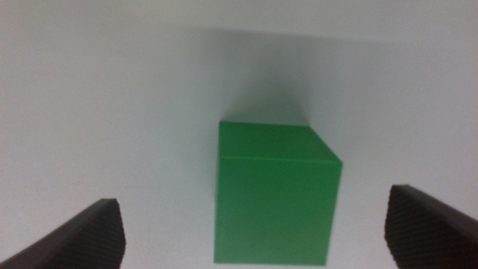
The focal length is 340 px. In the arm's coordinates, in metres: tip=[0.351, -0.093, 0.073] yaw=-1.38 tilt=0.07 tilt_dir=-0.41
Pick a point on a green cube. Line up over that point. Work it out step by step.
Green cube: pixel (274, 193)
Where the gripper would land: (249, 190)
Error right in the picture ≈ 0.010 m
Error up in the picture ≈ -0.003 m
Picture right, in the arm's axes = (cos(yaw), sin(yaw)) = (cos(-1.38), sin(-1.38)) = (0.190, -0.982)
Picture up, in the arm's axes = (-sin(yaw), cos(yaw)) = (0.982, 0.190)
Move = error right × picture right + error up × picture up = 0.010 × (0.190, -0.982) + (-0.003) × (0.982, 0.190) = (-0.001, -0.010) m
Goal = tip + move = (0.351, -0.093) + (-0.001, -0.010) = (0.350, -0.103) m
Length of the move = √((-0.001)² + (-0.010)²) = 0.010 m
Lined up already (within 0.02 m)? 0.010 < 0.02, so yes
